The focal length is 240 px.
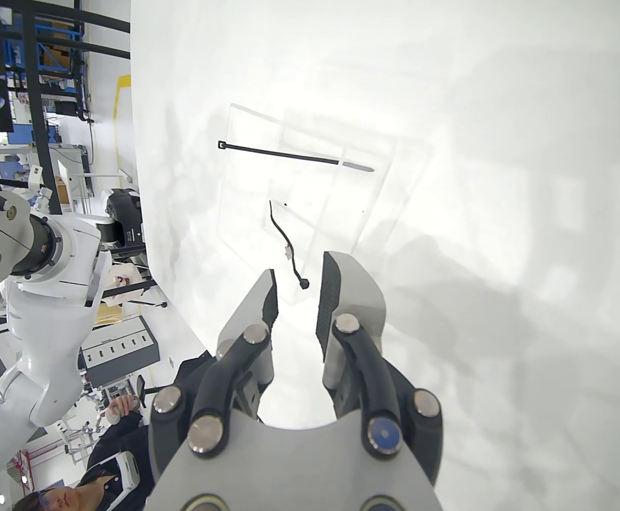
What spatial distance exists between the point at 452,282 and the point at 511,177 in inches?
2.15

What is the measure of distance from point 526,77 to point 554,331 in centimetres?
10.5

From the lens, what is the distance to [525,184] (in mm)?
97

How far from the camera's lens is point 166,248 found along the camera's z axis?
16.09 inches

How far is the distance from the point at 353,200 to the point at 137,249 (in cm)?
201.4

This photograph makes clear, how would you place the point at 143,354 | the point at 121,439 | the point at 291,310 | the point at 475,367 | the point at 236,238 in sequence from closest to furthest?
the point at 475,367
the point at 291,310
the point at 236,238
the point at 121,439
the point at 143,354

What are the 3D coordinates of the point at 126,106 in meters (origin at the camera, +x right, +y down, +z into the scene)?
(-1.747, -1.404, 2.160)

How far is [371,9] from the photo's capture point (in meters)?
0.12

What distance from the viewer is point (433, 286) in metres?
0.13

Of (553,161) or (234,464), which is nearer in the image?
(234,464)

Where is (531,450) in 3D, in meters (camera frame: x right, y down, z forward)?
(0.109, 0.095, 0.108)

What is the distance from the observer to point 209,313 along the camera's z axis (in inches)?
13.40

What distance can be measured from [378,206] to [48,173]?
33.34 inches

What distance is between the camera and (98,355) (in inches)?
90.47

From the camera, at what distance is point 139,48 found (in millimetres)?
331

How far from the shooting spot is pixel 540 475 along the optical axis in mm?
106

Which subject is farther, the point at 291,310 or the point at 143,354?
the point at 143,354

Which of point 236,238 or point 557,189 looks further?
point 236,238

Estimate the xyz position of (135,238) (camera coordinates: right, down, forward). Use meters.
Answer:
(-1.274, -0.108, 1.701)

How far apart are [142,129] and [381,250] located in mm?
436

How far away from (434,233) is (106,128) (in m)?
3.90

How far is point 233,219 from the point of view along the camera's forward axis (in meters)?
0.25

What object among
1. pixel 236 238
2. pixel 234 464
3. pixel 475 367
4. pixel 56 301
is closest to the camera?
pixel 234 464
